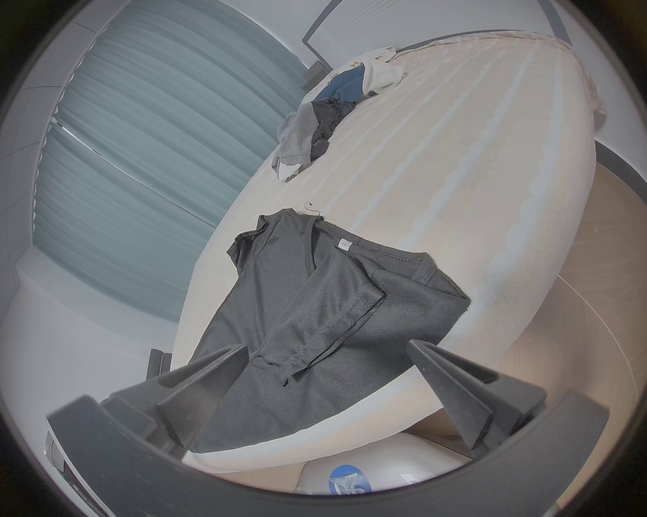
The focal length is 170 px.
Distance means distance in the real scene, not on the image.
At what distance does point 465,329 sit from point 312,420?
0.15 meters

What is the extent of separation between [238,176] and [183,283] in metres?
1.47

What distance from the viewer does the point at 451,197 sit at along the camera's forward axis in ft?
0.44

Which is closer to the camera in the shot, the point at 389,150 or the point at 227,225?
the point at 389,150

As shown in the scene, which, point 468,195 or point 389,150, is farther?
point 389,150

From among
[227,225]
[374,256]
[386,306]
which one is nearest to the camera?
[386,306]

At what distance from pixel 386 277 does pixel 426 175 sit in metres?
0.13

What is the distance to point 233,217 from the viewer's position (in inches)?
34.86

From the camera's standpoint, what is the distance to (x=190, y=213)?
55.68 inches

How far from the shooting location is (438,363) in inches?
2.41

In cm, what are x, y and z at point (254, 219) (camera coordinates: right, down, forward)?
(-21.4, -12.3, 52.0)

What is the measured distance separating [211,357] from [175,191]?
189.3 centimetres

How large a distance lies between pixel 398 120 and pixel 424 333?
0.34 metres

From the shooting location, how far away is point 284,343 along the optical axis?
173mm

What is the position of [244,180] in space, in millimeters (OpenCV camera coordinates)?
(-729, -727, 1459)

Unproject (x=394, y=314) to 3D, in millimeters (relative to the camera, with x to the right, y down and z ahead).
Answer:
(55, 44, 127)

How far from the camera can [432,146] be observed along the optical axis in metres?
0.17

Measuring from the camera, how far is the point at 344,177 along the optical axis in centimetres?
27.9

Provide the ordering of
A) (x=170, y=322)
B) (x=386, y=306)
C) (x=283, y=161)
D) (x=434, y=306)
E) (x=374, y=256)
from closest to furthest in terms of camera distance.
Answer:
(x=434, y=306) → (x=386, y=306) → (x=374, y=256) → (x=283, y=161) → (x=170, y=322)

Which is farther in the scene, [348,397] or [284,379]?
[284,379]

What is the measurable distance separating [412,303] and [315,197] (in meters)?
0.26

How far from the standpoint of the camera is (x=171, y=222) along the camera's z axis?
1378 millimetres

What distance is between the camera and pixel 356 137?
32.5cm
